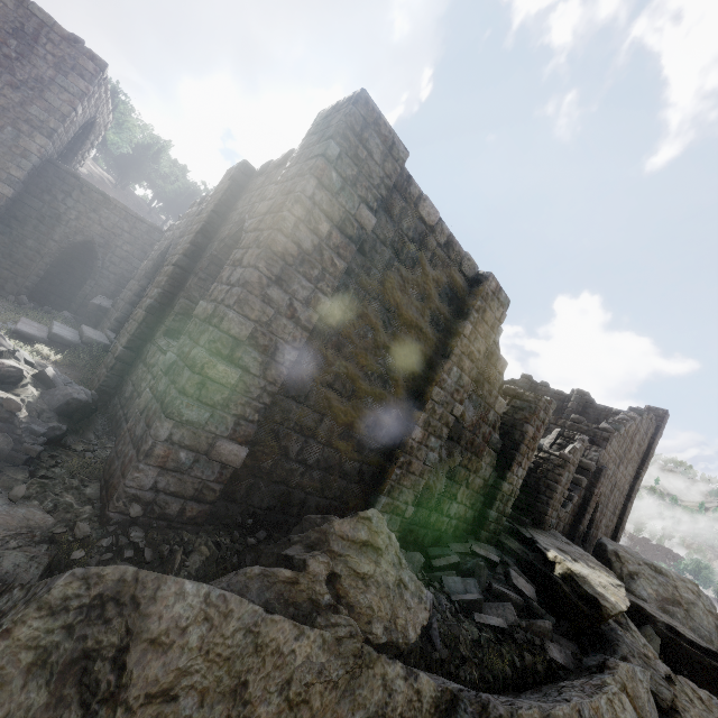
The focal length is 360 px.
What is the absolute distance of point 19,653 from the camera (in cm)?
282

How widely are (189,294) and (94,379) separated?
3.40 m

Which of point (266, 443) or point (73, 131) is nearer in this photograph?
point (266, 443)

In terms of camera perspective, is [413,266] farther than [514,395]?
No

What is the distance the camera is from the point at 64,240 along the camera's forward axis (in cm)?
1627

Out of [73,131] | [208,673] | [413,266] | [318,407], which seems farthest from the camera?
[73,131]

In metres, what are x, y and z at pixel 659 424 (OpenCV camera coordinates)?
(20.85, 4.56, 24.94)

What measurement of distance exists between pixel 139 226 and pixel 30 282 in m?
5.20

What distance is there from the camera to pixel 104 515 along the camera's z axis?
4535 mm

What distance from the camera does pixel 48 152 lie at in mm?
15320

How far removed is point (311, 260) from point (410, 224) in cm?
252

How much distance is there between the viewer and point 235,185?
933 centimetres

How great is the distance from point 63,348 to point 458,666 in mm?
12956

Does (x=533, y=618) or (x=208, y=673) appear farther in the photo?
(x=533, y=618)

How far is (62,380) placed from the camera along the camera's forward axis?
7152 mm

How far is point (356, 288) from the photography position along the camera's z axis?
653 cm

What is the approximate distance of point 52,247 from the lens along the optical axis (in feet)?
52.7

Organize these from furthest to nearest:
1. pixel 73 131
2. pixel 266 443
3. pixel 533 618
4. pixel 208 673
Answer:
pixel 73 131 → pixel 533 618 → pixel 266 443 → pixel 208 673

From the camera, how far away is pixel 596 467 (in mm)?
18312

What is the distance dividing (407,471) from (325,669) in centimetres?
434

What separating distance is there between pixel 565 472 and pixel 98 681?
1593cm

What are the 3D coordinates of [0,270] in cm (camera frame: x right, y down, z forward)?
(-1536, -377, 1538)

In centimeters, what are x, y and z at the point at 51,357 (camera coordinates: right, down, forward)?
(-838, -5, 977)
